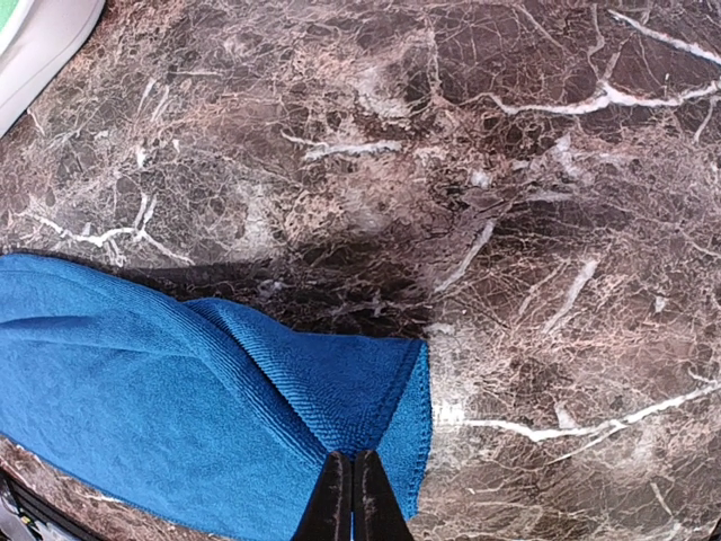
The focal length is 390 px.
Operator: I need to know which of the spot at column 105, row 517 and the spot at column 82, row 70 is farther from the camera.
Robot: It's the spot at column 105, row 517.
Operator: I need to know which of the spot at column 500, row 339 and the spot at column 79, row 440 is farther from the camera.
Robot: It's the spot at column 79, row 440.
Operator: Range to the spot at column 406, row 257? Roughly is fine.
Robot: Depth: 18 cm.
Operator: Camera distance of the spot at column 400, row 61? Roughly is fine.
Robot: Somewhere near 16 cm.
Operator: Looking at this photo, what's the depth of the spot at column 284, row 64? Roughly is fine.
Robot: 18 cm or so.
